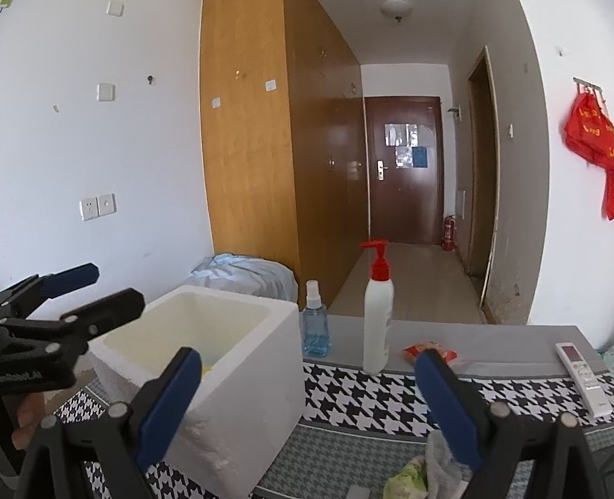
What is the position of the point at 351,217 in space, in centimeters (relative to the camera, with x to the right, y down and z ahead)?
(43.4, -31.3, 275.2)

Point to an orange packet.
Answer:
[447,356]

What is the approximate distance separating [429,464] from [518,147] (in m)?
1.689

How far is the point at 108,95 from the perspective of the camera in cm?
88.8

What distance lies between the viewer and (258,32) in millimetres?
1223

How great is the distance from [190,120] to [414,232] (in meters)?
3.133

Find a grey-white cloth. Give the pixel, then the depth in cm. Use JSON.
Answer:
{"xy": [436, 493], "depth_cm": 16.2}

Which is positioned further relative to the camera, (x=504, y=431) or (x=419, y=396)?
(x=419, y=396)

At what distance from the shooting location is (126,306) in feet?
0.425

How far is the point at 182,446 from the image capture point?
169 millimetres

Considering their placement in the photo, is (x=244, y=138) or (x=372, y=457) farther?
(x=244, y=138)

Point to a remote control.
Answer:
[583,378]

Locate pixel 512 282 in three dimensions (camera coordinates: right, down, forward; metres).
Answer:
(1.221, 0.169, 1.342)

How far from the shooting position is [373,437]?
0.900 feet

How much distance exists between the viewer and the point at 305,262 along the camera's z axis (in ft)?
5.369

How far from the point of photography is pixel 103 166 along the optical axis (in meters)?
0.946

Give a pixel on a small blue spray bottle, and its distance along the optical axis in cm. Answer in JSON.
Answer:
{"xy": [315, 322], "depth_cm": 43.6}

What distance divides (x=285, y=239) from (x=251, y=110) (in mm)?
742

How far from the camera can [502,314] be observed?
1.449 meters

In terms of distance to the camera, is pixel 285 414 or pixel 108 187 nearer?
pixel 285 414

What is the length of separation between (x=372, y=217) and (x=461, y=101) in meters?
1.981

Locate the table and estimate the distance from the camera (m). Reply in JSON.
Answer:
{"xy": [353, 396], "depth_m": 0.347}
